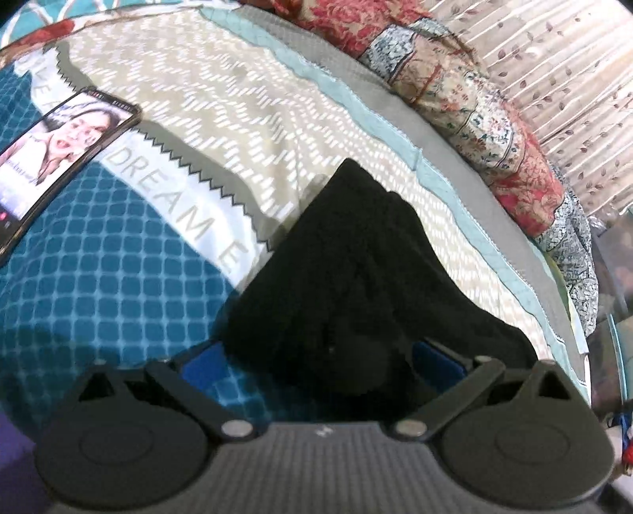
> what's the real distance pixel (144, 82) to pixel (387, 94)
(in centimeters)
45.5 cm
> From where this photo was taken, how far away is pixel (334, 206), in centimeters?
18.3 cm
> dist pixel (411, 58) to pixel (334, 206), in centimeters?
51.6 cm
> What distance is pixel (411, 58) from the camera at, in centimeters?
47.0 cm
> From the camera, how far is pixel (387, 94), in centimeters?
49.4 cm
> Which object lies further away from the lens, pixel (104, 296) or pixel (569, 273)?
Pixel (569, 273)
